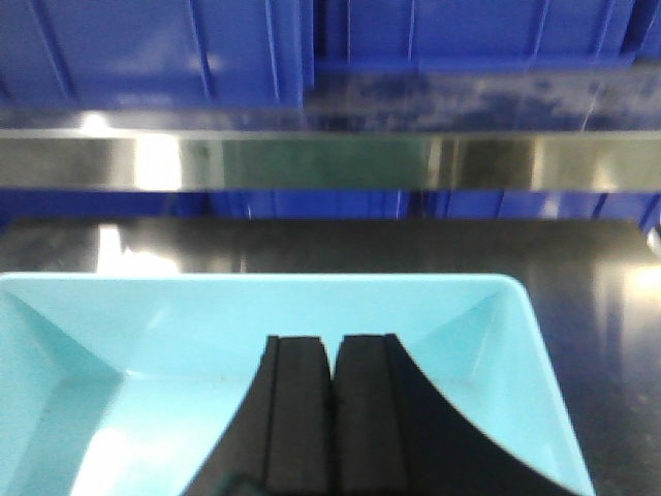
I'd like to know the distance between point (96, 417) and point (530, 44). Report lengths in m. Answer: They're about 0.556m apart.
distance from camera to point (124, 138)? Report lengths in m. Answer: 0.436m.
What's the spatial distance between point (138, 136) and point (238, 415)? Report lengths in m. Answer: Estimated: 0.397m.
Quick one: depth of point (138, 136)? Report lengths in m. Answer: Around 0.437m.
Point (530, 44): less than 0.29m from camera? Answer: No.
Estimate depth: point (38, 21). Report lengths in m. Answer: Around 0.447m.
Work out how much farther point (230, 252) lies from the camera than point (96, 417) does. Report lengths in m. Answer: Around 0.134m, I think.
